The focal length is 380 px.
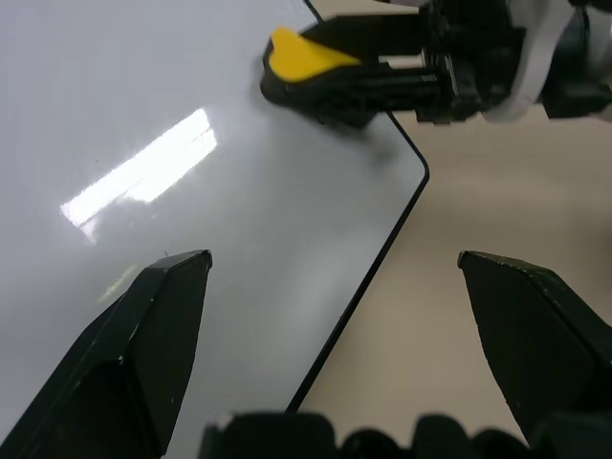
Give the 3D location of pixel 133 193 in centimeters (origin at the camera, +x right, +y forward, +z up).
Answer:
(-6.3, 13.7, 1.4)

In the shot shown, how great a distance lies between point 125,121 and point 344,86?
3.69 inches

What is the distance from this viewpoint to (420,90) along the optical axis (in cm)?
17.3

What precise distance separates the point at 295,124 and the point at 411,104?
0.186 feet

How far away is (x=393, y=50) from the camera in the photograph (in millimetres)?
192

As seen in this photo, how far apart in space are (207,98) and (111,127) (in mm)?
45

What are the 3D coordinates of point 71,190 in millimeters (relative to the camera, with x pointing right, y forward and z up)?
(-79, 126, 14)

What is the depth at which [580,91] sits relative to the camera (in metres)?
0.162

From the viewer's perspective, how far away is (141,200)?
138mm

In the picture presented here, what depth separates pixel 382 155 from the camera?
21.9cm

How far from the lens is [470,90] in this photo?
15.9 cm

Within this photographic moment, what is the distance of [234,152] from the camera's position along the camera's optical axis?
0.548ft

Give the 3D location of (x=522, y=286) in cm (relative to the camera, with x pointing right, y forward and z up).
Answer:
(4.4, 7.6, -1.1)

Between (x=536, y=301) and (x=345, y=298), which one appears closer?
(x=536, y=301)

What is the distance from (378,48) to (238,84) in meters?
0.074

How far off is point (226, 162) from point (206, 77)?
4.2cm

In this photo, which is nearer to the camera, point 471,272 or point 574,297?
point 574,297

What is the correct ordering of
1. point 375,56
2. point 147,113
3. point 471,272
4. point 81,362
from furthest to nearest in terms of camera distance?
point 375,56 > point 147,113 > point 471,272 > point 81,362

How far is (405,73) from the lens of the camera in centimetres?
17.3

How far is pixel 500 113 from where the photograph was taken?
174mm

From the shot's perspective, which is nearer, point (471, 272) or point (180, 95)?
point (471, 272)

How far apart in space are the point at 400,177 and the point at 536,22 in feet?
0.326

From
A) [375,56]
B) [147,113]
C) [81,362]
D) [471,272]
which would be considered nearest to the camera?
[81,362]
